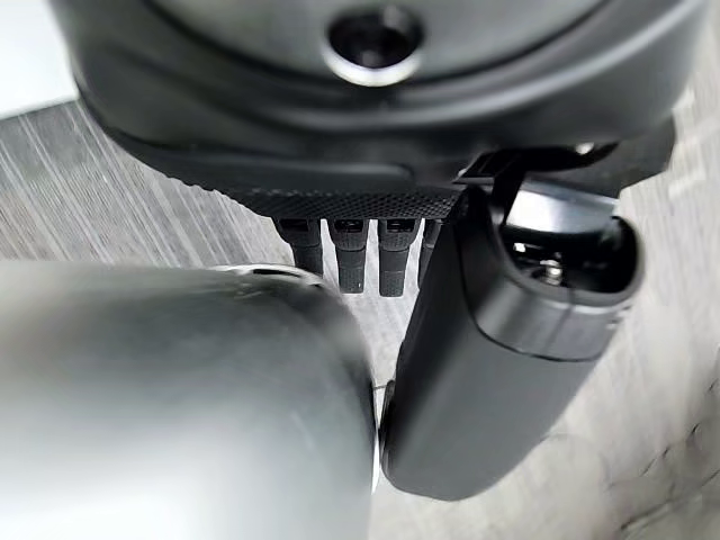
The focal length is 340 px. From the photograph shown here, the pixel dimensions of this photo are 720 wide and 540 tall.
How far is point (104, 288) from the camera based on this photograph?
8.2 centimetres

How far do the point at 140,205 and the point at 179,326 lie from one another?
59.5cm

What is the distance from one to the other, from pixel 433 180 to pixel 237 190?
0.127 feet

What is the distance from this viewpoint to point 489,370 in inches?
2.58

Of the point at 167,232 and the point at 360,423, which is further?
the point at 167,232

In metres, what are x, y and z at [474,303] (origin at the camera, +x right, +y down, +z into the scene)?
(0.017, 0.004, 0.060)

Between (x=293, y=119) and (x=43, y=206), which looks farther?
(x=43, y=206)

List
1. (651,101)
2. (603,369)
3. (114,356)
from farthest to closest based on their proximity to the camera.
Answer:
1. (603,369)
2. (114,356)
3. (651,101)

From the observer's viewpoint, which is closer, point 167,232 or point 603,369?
point 167,232

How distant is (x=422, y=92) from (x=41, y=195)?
72.0 centimetres

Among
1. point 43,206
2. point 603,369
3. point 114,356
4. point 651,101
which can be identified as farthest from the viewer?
point 603,369

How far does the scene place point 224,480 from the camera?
2.74 inches

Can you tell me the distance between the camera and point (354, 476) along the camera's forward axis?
8.4 centimetres

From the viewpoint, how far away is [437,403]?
0.075 meters

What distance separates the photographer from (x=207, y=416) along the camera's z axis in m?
0.074

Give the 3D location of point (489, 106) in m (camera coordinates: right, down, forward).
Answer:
(0.016, -0.024, 0.047)

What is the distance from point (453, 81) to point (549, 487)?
1.087 m

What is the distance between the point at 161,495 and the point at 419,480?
0.064 metres

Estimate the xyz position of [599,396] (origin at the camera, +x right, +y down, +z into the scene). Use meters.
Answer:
(0.587, 0.298, 0.898)

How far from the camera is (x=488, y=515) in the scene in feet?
2.691

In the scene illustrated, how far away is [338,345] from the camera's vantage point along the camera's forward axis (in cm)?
9.1

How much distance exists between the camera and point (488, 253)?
0.057m

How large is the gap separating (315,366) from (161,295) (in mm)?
44
